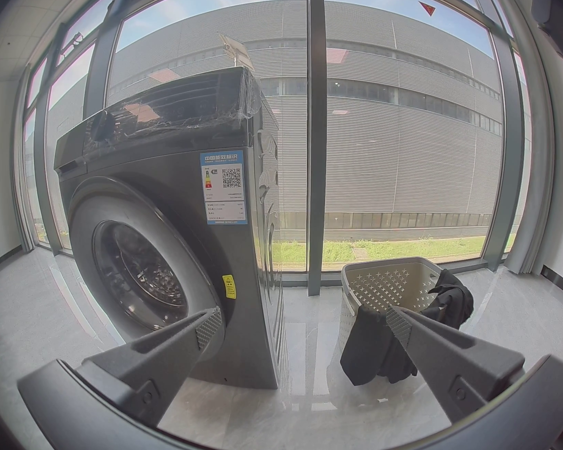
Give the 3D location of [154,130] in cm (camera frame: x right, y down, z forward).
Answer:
(-19.9, -14.3, 22.4)

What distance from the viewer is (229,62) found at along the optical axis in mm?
707

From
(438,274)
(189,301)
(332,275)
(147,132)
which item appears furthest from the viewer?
(332,275)

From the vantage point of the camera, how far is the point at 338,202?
35.67 inches

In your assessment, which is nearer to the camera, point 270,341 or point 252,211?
point 252,211

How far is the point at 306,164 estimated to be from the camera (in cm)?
84.6

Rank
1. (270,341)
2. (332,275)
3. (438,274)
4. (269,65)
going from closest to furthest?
(270,341), (438,274), (269,65), (332,275)

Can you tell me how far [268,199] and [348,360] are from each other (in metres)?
0.502

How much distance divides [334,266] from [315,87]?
938 millimetres

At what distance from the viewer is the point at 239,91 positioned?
206mm

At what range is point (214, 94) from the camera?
20.9 cm

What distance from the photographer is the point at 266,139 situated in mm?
354

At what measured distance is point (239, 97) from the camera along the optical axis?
208 mm

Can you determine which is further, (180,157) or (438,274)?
(438,274)

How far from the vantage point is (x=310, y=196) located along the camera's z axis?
0.761m

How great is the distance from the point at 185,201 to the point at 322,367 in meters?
0.699

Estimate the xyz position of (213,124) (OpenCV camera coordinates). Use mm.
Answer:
(-97, -137, 219)

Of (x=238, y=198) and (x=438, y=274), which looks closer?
(x=238, y=198)

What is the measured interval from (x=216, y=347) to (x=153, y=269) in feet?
0.873

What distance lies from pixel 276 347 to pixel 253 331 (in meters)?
0.177

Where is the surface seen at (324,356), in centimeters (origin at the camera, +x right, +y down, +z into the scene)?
(15.7, 51.8, 59.3)

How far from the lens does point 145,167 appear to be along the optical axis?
0.253 meters

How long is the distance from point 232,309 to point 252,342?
0.110 metres
